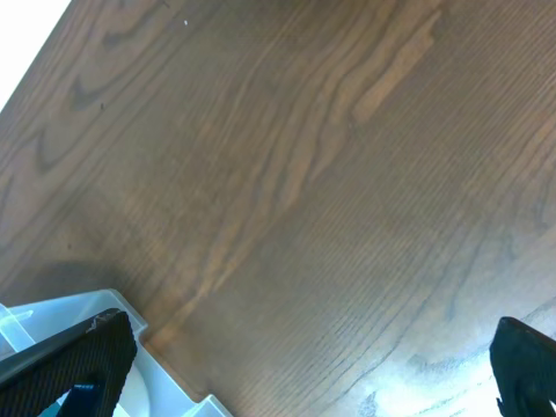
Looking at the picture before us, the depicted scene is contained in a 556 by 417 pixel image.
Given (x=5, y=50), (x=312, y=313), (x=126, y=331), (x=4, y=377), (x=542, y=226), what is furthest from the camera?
(x=5, y=50)

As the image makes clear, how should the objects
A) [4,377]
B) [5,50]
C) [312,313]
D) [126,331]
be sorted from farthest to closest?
1. [5,50]
2. [312,313]
3. [126,331]
4. [4,377]

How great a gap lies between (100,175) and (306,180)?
245 millimetres

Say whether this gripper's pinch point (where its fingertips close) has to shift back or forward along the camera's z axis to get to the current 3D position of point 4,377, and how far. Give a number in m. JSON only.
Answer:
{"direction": "back", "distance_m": 0.026}

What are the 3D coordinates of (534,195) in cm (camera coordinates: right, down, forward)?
(21.7, -1.1, 29.9)

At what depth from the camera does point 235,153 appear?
0.388 meters

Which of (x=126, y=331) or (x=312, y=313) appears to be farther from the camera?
(x=312, y=313)

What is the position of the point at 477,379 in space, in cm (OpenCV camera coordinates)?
(17.8, 15.3, 32.1)

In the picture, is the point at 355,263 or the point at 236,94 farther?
the point at 236,94

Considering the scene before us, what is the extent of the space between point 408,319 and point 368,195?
0.394 ft

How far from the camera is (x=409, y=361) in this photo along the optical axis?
34.0cm

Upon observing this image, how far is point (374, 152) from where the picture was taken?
342mm

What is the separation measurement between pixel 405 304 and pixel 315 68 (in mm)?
237

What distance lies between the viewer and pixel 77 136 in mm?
455

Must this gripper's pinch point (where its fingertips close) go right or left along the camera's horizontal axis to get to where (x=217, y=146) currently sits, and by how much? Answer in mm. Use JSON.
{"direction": "left", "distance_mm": 69}

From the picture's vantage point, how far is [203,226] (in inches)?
15.94

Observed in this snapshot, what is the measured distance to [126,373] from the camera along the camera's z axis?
0.327 ft

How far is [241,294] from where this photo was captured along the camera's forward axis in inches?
15.49

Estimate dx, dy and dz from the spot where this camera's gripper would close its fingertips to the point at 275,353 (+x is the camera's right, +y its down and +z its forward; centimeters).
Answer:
(-0.9, 11.3, 28.9)

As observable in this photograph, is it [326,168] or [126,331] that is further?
[326,168]

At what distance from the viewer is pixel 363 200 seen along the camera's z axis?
0.348 meters

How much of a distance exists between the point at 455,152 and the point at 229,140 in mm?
218

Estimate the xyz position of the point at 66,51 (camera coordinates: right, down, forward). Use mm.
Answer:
(-245, -183, 454)

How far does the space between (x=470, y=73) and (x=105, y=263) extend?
1.409 feet

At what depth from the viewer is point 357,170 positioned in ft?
1.142

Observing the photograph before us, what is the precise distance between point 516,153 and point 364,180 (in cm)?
13.1

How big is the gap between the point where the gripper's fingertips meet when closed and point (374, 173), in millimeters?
270
